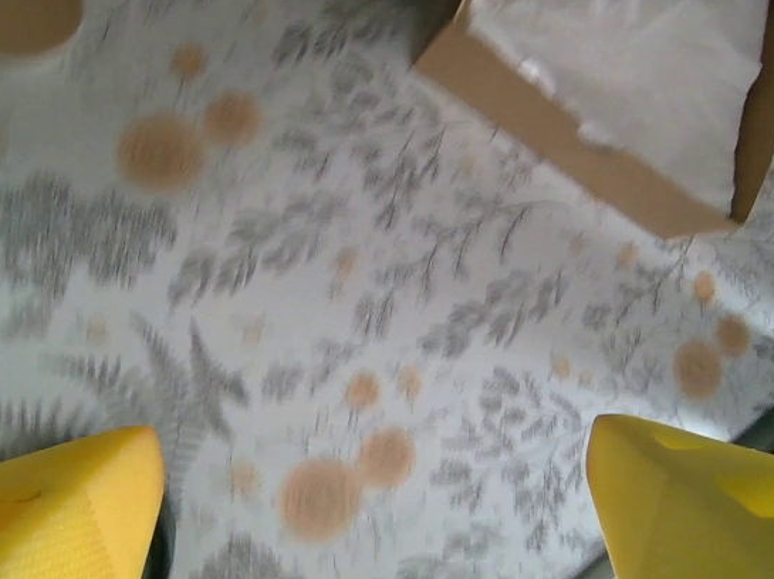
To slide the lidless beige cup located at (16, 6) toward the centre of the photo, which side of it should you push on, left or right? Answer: Left.
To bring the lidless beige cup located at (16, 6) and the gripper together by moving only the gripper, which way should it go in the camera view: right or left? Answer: Left.
